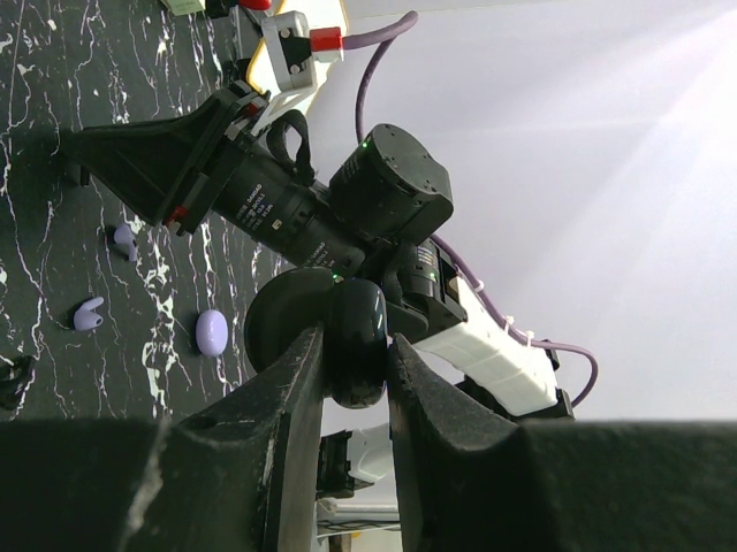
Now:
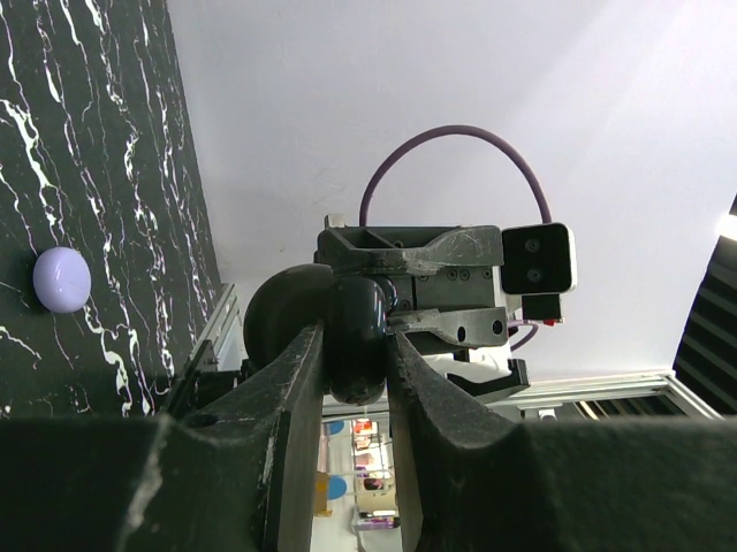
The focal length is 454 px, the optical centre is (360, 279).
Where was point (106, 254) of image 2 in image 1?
[234, 326]
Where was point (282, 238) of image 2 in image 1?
hidden
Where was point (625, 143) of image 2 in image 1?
[670, 262]
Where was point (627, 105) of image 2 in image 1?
[665, 229]
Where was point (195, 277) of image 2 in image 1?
hidden
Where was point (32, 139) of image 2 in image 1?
[207, 240]
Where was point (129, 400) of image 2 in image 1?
hidden
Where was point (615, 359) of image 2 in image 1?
hidden
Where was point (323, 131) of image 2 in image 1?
hidden
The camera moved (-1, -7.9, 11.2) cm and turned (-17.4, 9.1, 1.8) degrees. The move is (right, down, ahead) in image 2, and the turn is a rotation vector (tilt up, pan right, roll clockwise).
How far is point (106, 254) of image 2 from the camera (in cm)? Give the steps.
In image 1: (234, 326)
Lens distortion: small
With the camera's turn undone = (234, 326) rotated by (17.4, -9.1, -1.8) degrees = (149, 191)
Parallax in y = 191 − 254 = -63 px
Pixels from centre = 191 − 279 = -88 px
Depth = (focal length × move down − pixels from centre × move ahead) / parallax = (454 × (-7.9) − (-88) × 11.2) / (-63) = (-3586.6 − (-985.6)) / (-63) = -2601 / (-63) = 41.3 cm
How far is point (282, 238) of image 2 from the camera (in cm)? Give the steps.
In image 1: hidden, so can't triangulate
Depth ≈ 81.9 cm
